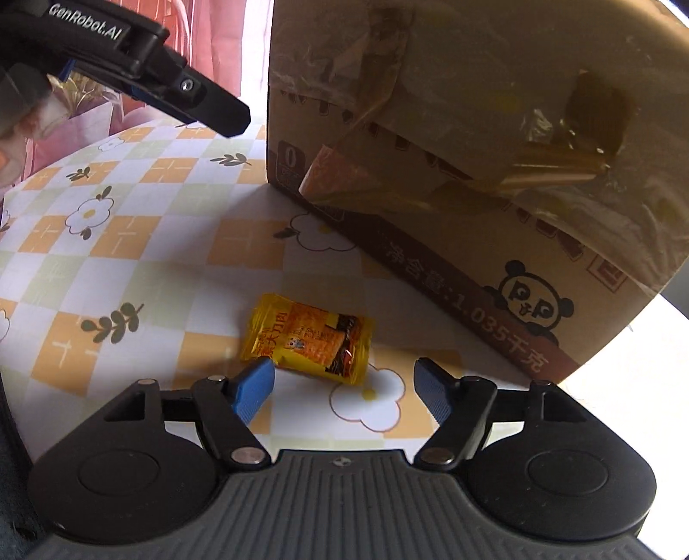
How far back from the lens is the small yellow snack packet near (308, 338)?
It's 173 mm away.
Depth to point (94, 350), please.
It's 152 mm away.
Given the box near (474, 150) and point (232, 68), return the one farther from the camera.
My answer is point (232, 68).
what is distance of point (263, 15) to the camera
It's about 439 mm away.
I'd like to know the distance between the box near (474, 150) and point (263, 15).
It's about 584 mm.
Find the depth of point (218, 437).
I'd say 61 mm.
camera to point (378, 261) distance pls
Estimated at 233 mm.
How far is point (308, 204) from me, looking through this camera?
Roughly 259 mm.
